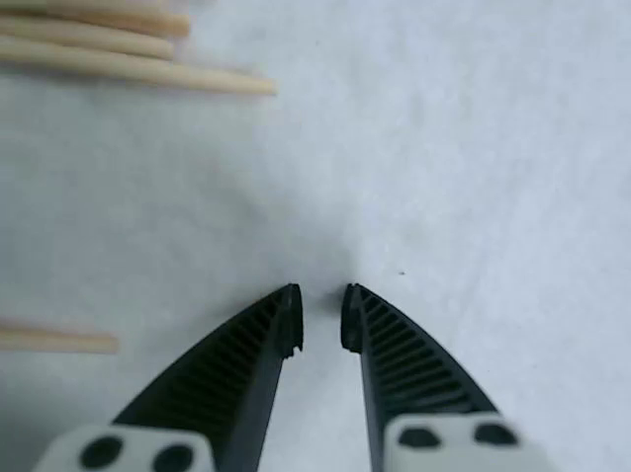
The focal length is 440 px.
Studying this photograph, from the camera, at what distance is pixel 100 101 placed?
0.12m

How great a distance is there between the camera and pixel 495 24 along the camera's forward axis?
13.7 centimetres

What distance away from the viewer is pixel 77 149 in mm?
127

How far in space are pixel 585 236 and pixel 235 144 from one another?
0.13 m

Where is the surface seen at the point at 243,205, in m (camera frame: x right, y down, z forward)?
(-0.022, -0.009, 0.138)

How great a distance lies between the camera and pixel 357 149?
5.54 inches

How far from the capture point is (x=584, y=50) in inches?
5.65

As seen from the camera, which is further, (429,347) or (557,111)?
(557,111)

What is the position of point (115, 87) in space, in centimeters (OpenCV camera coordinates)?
(-5.5, -4.1, 12.5)

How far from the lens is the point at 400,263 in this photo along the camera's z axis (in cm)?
15.3

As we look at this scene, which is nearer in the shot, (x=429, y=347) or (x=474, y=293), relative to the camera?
(x=429, y=347)

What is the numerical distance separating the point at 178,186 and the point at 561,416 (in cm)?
17.5

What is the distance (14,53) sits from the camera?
4.58 inches

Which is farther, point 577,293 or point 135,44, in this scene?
point 577,293

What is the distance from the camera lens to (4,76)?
12.0 cm

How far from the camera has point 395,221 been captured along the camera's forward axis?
149 millimetres

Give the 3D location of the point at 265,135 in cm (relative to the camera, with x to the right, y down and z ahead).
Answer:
(-1.5, -3.0, 13.5)

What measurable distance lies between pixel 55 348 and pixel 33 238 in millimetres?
34

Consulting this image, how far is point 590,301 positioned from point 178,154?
15.9cm

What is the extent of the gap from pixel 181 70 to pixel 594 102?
132mm
